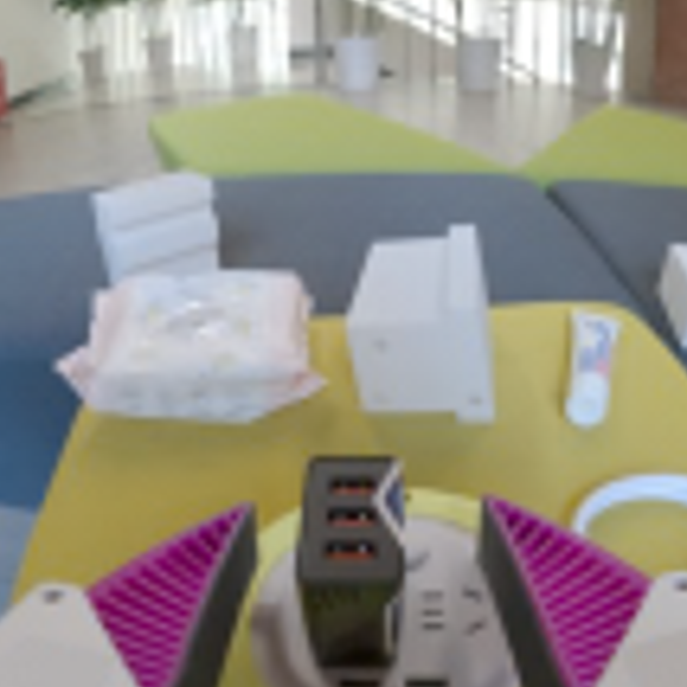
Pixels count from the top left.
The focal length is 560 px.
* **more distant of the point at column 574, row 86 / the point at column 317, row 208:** point at column 574, row 86
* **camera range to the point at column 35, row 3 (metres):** 4.43
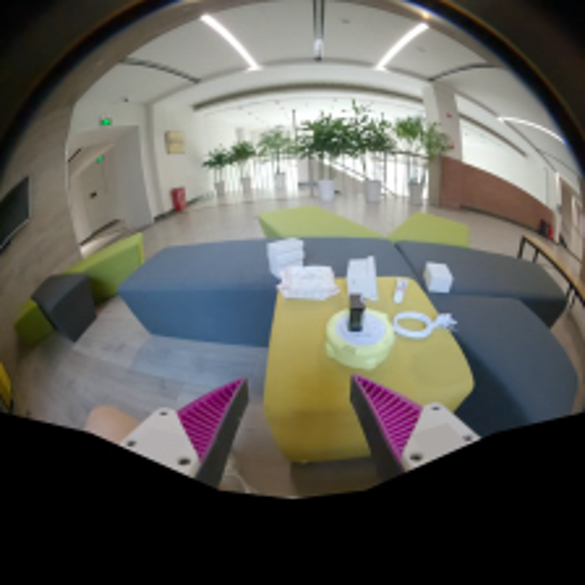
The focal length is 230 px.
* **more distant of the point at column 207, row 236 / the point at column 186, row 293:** point at column 207, row 236
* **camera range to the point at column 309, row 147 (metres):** 3.55
